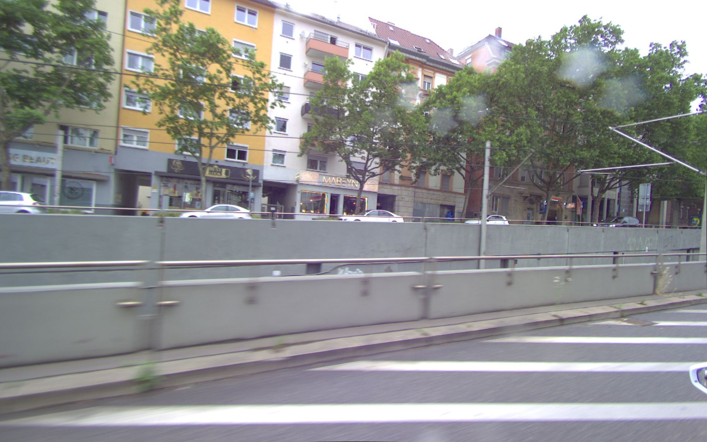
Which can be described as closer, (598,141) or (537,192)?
(598,141)

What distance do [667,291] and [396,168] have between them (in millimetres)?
23378

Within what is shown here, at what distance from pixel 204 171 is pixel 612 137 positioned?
34.3 m

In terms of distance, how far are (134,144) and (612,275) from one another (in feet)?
99.5

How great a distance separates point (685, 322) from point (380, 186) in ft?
102

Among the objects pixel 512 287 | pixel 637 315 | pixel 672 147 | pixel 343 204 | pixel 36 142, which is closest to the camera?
pixel 512 287

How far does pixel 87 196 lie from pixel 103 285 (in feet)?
67.2

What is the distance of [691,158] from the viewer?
42766mm

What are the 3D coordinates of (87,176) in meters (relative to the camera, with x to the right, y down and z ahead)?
(-19.31, -3.25, 26.02)

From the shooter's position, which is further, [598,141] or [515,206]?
[515,206]

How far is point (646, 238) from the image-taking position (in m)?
24.6

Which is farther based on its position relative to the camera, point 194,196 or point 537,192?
point 537,192

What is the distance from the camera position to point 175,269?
36.5ft

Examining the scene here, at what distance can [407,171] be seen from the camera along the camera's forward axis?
3752 centimetres

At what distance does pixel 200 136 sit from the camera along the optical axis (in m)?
29.2

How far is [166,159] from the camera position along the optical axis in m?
28.2

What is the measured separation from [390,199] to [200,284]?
2829 centimetres

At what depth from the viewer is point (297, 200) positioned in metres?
32.7

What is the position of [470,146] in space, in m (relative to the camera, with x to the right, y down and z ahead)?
(9.00, -5.83, 28.64)

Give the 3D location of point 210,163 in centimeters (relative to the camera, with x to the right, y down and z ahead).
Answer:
(-1184, -470, 2951)

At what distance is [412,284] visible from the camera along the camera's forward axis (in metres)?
5.09

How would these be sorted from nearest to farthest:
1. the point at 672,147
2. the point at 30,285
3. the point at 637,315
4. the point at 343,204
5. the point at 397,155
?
1. the point at 637,315
2. the point at 30,285
3. the point at 397,155
4. the point at 343,204
5. the point at 672,147

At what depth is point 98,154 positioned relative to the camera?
2643 centimetres
